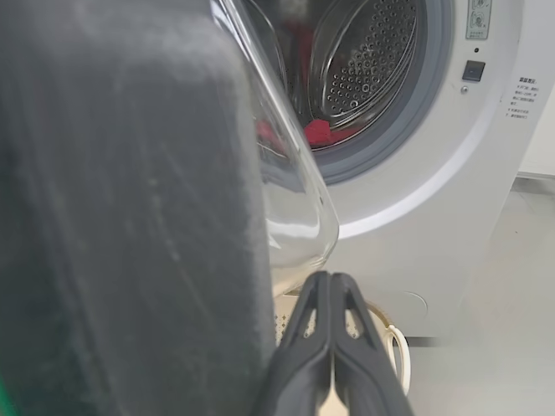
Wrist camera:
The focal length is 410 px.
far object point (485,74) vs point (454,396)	Point (454,396).
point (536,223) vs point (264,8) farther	Point (536,223).
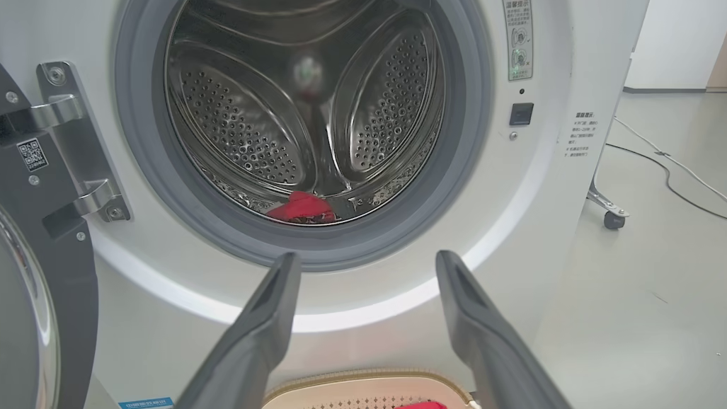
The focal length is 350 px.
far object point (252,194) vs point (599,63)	Point (252,194).
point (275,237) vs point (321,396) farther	Point (321,396).
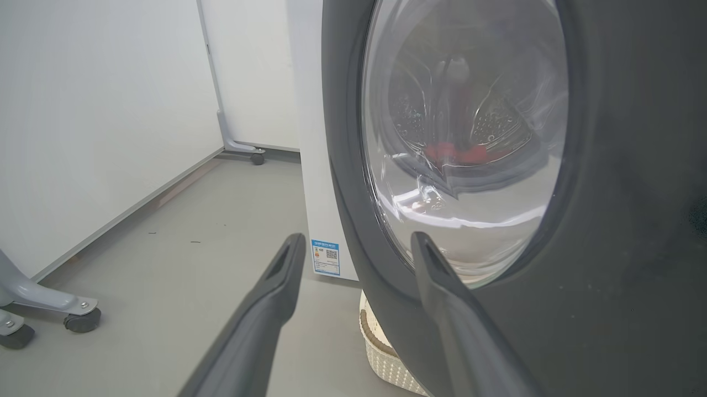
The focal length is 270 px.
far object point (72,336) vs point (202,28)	Point (202,28).
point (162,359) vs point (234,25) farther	Point (234,25).
